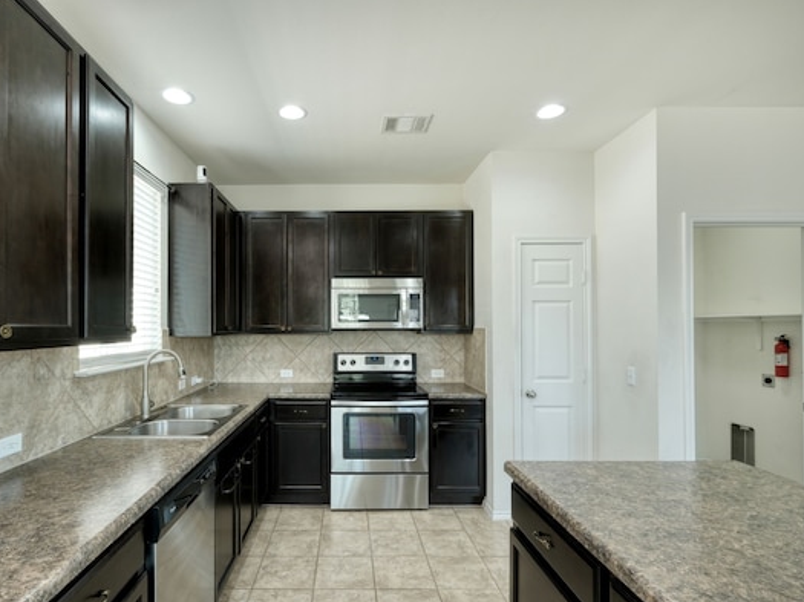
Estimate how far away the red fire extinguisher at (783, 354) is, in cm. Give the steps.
Endpoints: (782, 334), (782, 378)
Physical span ≈ 33.8 cm
Span in pixels = 378 − 334 = 44 px
Focal length ≈ 420 px
Distance from the camera = focal length × physical span ÷ span in pixels = 420 × 33.8 ÷ 44 = 322.6 cm
